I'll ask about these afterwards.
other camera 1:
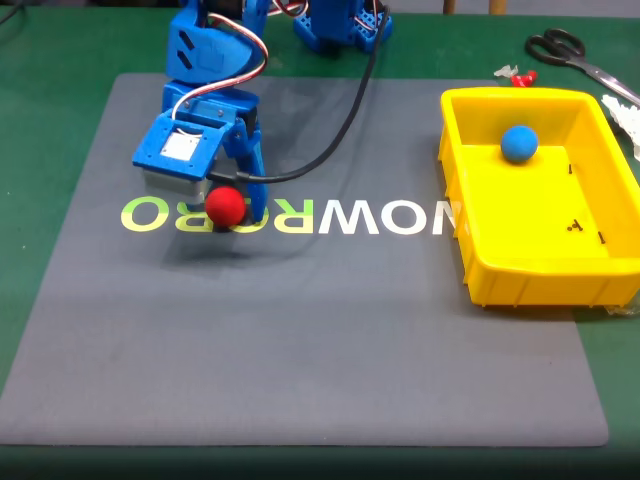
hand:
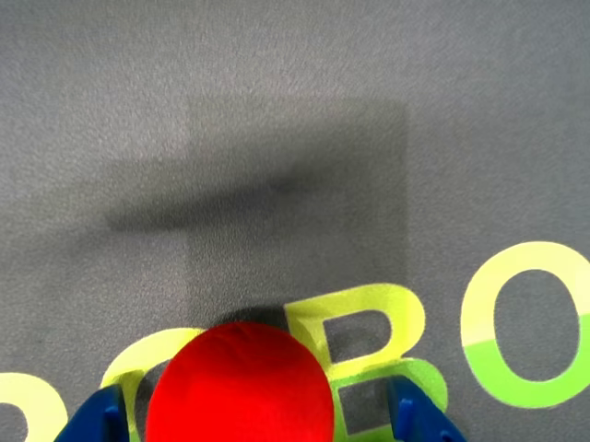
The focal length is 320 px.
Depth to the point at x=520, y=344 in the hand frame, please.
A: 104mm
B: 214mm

A

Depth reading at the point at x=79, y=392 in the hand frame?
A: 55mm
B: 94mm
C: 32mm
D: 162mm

B

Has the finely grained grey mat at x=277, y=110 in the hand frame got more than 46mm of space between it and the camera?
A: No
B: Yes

B

